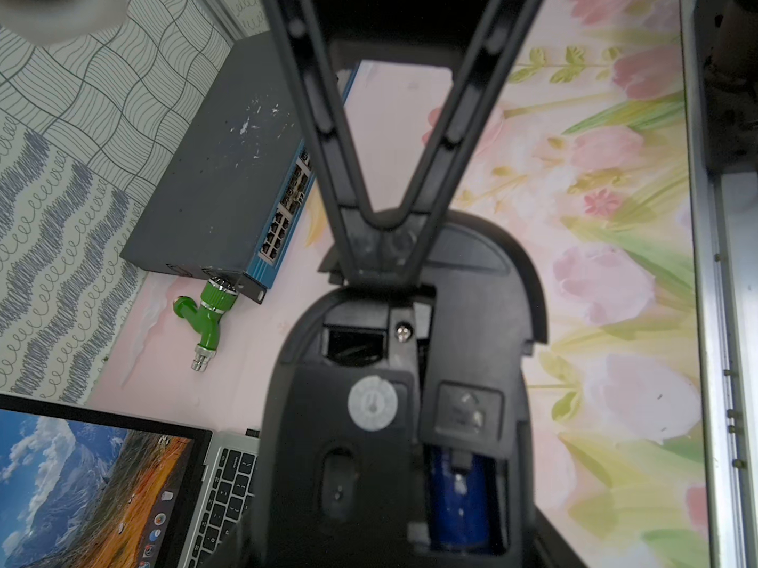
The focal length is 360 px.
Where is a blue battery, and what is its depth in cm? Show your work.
Position in the image: (459, 504)
Endpoints: (431, 500), (489, 499)
Span in the image = √((489 − 431)² + (500 − 499)²) = 58 px
Physical span ≈ 1.1 cm
Depth = focal length × physical span ÷ span in the image = 360 × 1.1 ÷ 58 = 6.8 cm
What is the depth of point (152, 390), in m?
0.47
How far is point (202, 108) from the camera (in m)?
0.63
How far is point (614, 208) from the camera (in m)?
0.32
